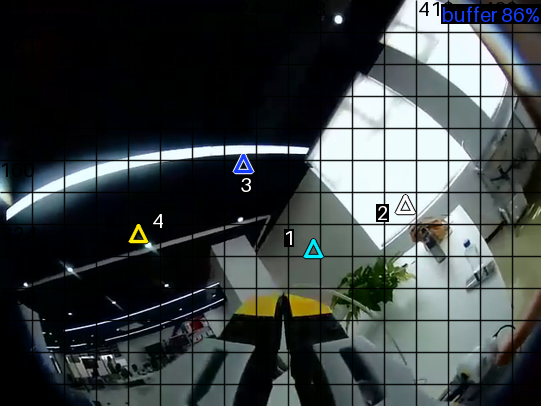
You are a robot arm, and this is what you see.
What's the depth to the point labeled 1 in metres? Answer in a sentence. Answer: The z-distance from the camera to the point labeled 1 is 3.0 meters.
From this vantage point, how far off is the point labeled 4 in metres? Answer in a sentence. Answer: The camera sees the point labeled 4 at a depth of 2.0 meters.
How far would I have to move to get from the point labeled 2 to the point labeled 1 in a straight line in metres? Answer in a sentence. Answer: The distance from the point labeled 2 to the point labeled 1 is 1.7 meters.
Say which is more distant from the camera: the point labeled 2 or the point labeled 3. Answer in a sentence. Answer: Of the point labeled 2 and the point labeled 3, the one sitting further away is the point labeled 3.
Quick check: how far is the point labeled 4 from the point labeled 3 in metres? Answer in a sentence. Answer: The point labeled 4 and the point labeled 3 are 1.9 meters apart.
